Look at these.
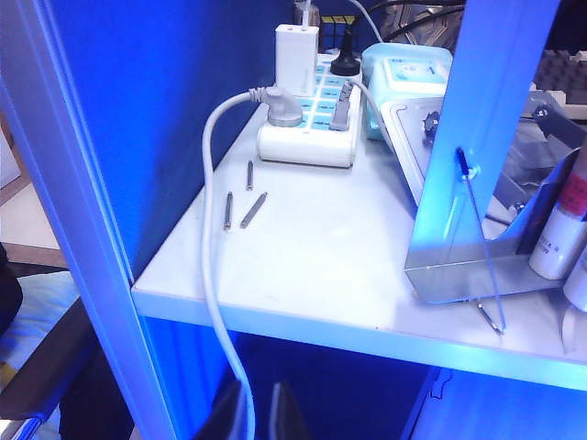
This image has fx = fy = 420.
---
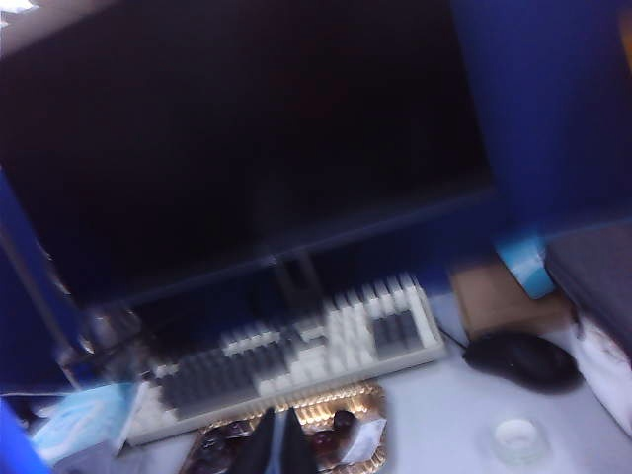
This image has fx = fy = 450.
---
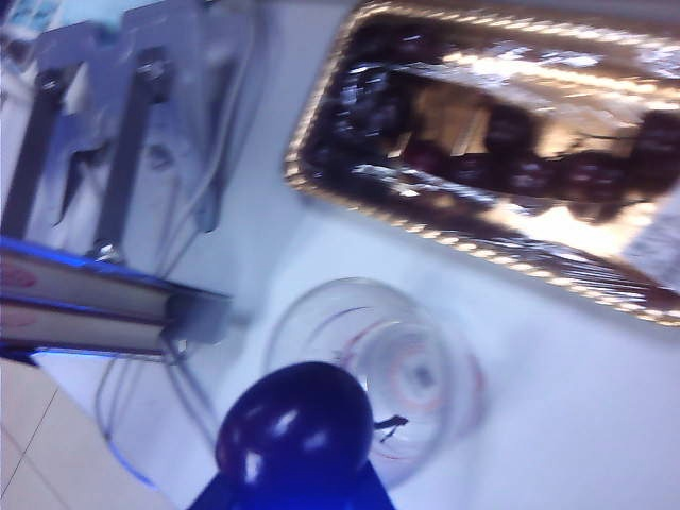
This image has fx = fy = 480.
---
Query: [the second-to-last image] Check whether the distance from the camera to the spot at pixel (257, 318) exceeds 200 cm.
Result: no
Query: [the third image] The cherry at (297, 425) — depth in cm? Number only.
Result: 8.2
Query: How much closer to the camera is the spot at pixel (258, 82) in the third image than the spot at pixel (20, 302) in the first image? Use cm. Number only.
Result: 22.0
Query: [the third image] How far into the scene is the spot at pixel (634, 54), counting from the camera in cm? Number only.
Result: 23.6
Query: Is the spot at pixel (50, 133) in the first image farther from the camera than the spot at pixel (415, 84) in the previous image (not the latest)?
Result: no
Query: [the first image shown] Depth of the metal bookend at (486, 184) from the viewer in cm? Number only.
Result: 24.7
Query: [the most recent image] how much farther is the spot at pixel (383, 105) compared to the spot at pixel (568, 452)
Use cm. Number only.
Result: 5.8
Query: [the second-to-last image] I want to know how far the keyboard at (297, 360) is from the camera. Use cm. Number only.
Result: 60.7
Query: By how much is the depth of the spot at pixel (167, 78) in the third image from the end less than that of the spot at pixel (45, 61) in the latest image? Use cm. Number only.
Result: 10.9
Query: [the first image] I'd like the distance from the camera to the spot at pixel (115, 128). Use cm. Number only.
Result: 24.8
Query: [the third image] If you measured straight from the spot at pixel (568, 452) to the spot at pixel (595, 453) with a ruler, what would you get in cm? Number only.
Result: 1.1
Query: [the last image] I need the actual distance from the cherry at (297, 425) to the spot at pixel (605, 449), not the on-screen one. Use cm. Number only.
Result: 19.5
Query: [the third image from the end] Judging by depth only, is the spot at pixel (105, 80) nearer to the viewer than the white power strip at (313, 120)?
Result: yes
